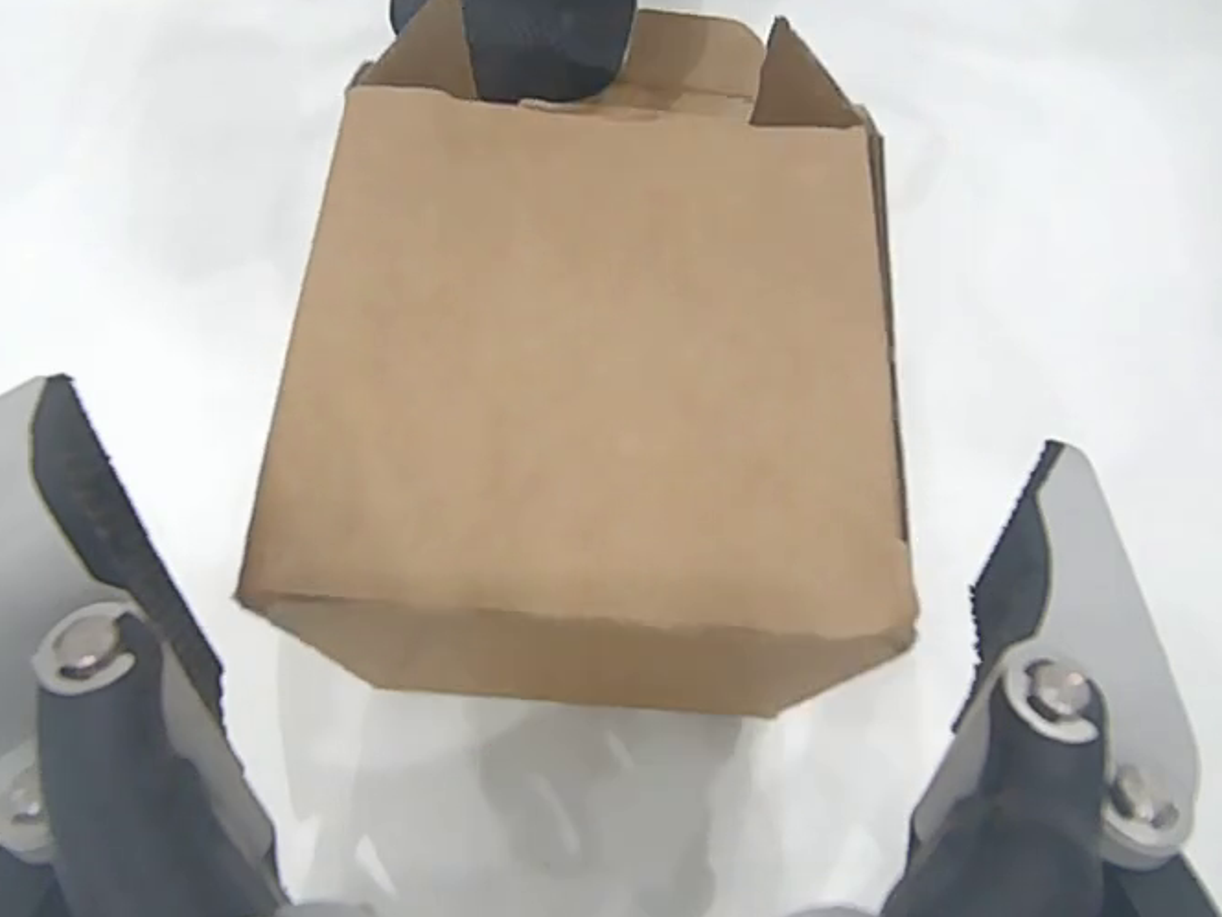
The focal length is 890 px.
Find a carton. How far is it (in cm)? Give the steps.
Location: (586, 374)
Edges: (291, 332), (895, 379)
Apparent size = √((895 - 291)² + (379 - 332)²) = 606 px
Physical size ≈ 7.9 cm
Distance = focal length × physical size / apparent size = 890 × 7.9 / 606 = 11.6 cm
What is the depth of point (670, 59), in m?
0.23
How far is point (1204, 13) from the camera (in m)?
0.26
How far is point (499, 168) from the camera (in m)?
0.13
